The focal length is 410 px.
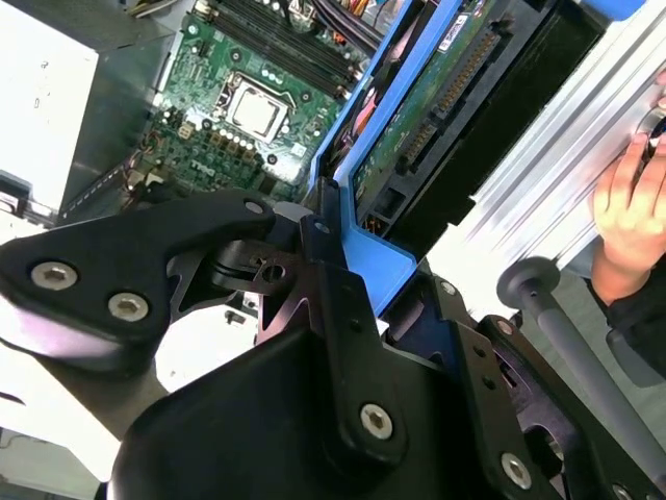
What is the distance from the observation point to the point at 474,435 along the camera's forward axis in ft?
0.240

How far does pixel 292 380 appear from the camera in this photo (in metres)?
0.073

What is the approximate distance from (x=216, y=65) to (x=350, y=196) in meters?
0.311

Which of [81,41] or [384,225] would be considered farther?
[81,41]

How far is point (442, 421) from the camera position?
0.080 meters

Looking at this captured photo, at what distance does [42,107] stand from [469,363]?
314 mm

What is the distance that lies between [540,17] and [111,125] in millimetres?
334

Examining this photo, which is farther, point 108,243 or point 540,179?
point 540,179

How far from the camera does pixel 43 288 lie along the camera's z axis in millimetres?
63

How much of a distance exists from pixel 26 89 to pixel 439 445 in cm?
32.5

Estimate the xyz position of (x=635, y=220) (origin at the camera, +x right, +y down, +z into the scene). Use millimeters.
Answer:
(330, -30, 444)

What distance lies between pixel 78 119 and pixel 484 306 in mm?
509

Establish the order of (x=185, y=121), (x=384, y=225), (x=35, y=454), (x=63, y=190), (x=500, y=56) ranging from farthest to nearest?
1. (x=35, y=454)
2. (x=185, y=121)
3. (x=63, y=190)
4. (x=384, y=225)
5. (x=500, y=56)

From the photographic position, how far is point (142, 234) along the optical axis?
0.083 meters

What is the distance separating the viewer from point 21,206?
0.306m

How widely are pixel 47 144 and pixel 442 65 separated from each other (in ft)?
0.939

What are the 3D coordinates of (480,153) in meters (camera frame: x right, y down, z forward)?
(0.044, -0.028, 0.123)

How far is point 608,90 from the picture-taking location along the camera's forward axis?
16.55 inches

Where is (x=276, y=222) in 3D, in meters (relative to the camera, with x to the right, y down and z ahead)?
(-0.016, -0.007, 0.117)

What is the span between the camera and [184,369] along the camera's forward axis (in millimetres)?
636

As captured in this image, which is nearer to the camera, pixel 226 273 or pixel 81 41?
pixel 226 273

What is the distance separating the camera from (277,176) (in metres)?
0.449

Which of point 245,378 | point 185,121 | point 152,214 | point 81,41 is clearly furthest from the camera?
point 185,121
